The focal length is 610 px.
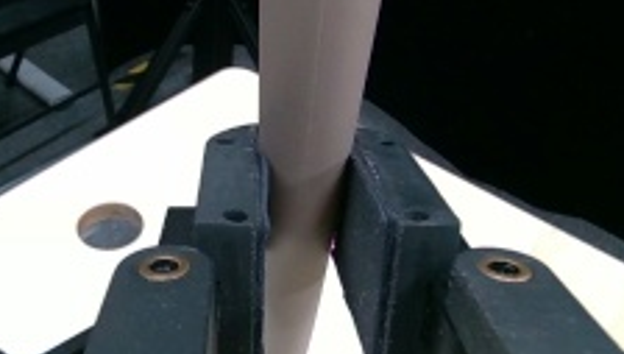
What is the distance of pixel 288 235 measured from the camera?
0.11 m

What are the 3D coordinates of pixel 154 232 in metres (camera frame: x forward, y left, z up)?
(0.451, 0.120, -0.042)

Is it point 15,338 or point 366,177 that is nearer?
point 366,177

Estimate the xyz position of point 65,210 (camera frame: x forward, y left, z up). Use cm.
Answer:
(45.4, 19.2, -2.6)

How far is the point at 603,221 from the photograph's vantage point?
54.72 inches

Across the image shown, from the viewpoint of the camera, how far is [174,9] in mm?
1534

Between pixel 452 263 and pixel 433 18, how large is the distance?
136.9 cm

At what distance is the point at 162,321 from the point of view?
64 mm

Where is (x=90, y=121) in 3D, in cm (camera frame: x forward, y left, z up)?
(154.1, 58.2, 14.6)

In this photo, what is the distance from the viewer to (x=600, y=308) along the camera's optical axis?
46.8 centimetres

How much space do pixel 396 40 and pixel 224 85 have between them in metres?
0.93

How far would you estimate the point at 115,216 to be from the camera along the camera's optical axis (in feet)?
1.52

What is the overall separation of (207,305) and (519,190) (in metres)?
1.50

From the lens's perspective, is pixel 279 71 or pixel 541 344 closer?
pixel 541 344

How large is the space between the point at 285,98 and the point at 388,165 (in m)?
0.02

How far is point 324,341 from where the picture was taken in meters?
0.41

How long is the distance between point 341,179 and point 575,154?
135.7 centimetres

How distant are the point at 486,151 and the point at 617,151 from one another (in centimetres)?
28.5

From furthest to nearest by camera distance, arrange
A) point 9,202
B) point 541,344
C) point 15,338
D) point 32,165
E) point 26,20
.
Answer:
point 32,165, point 26,20, point 9,202, point 15,338, point 541,344

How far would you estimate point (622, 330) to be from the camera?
1.498 feet

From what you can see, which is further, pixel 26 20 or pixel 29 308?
pixel 26 20

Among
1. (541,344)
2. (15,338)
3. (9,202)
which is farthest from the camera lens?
(9,202)

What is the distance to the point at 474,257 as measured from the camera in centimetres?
8.1
